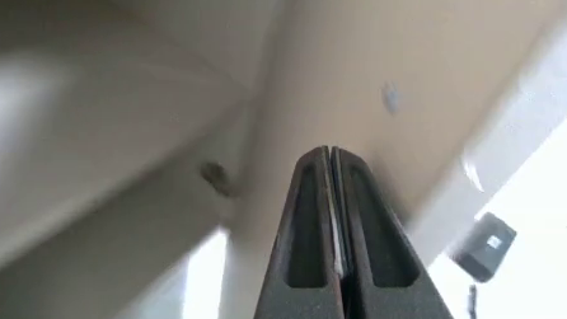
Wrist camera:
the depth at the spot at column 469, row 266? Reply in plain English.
About 967 millimeters from the camera.

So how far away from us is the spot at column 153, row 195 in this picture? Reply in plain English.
Around 713 millimeters.

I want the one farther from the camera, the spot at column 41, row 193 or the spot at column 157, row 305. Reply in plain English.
The spot at column 157, row 305, it's more distant.

